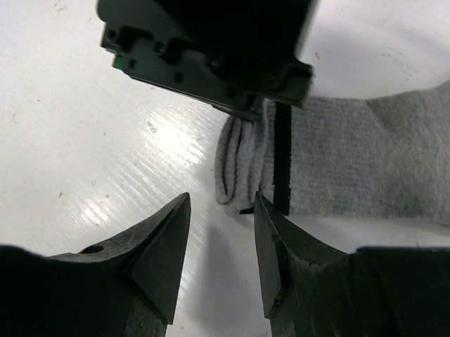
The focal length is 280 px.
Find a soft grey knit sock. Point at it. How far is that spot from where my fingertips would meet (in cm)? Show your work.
Where the fingertips would meet: pixel (220, 201), depth ≈ 14.9 cm
Soft grey knit sock: pixel (370, 158), depth ≈ 17.3 cm
Ahead = object depth − fingertip depth = 17.3 − 14.9 = 2.4 cm
Right of the fingertips ≈ 9.3 cm
Down from the fingertips ≈ -2.4 cm
Total distance = √(ahead² + right² + down²) = √(2.4² + 9.3² + (-2.4)²) = 9.9 cm
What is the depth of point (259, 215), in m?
0.12
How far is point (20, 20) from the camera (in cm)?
23.5
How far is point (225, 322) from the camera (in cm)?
15.8
